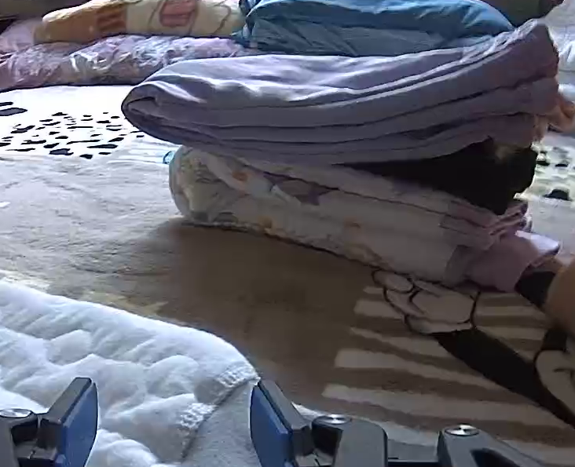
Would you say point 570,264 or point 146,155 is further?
point 146,155

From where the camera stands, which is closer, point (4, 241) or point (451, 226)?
point (451, 226)

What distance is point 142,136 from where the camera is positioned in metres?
0.690

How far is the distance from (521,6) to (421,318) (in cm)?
136.9

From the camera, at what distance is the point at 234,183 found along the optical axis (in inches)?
15.12

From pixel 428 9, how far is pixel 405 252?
891 millimetres

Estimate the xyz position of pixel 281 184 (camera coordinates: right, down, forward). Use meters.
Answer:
(-0.003, -0.031, 0.369)

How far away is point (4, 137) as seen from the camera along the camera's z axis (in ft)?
2.381

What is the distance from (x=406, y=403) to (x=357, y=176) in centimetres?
15.5

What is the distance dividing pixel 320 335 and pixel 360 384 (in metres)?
0.043

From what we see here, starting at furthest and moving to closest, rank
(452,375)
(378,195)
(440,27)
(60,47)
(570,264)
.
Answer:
(60,47)
(440,27)
(378,195)
(570,264)
(452,375)

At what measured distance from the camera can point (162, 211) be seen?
0.433 m

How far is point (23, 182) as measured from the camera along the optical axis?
50.8 cm

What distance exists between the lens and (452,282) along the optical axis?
334 mm

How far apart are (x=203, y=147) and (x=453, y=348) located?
0.673 ft

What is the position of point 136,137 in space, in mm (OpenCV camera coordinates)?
(-181, -118, 689)

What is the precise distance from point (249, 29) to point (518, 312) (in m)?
0.987

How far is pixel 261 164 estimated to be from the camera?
0.375 meters

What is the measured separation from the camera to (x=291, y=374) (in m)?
0.254

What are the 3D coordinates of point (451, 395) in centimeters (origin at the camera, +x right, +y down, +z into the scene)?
(7.2, 6.8, 24.0)

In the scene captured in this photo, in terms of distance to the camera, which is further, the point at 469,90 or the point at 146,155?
the point at 146,155

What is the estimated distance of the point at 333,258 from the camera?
1.190 feet

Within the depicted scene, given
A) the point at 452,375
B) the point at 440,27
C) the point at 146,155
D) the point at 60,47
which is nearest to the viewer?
the point at 452,375
